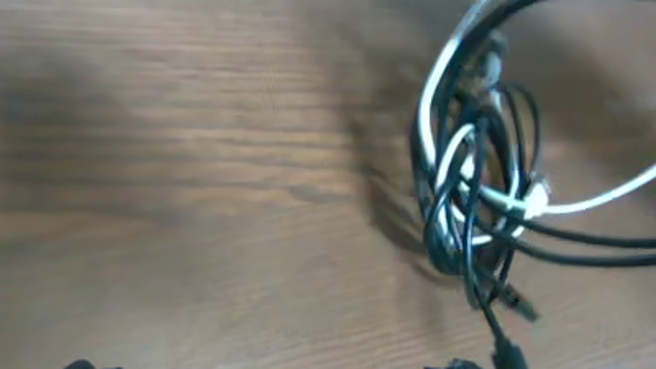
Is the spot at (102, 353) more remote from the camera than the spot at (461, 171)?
no
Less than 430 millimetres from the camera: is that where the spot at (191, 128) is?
yes
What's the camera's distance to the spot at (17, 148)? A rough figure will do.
257 millimetres
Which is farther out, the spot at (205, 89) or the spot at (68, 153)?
the spot at (205, 89)
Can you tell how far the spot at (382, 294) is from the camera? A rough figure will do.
319 millimetres
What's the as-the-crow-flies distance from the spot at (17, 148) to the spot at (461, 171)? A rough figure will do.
236 millimetres
